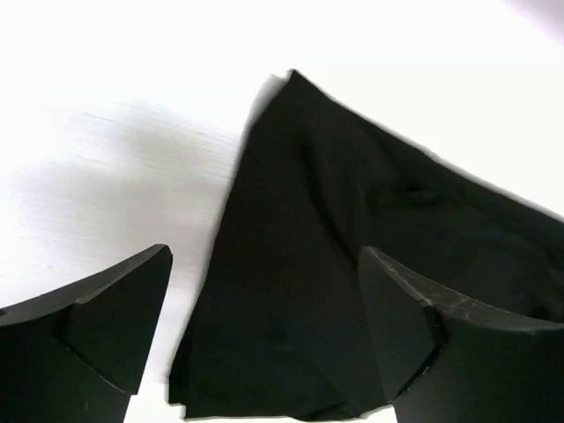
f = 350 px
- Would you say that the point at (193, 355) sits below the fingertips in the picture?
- Yes.
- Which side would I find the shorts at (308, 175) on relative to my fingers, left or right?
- Confirmed: right.
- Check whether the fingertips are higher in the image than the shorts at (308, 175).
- No.
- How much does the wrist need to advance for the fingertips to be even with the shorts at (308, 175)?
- The shorts at (308, 175): 110 mm.
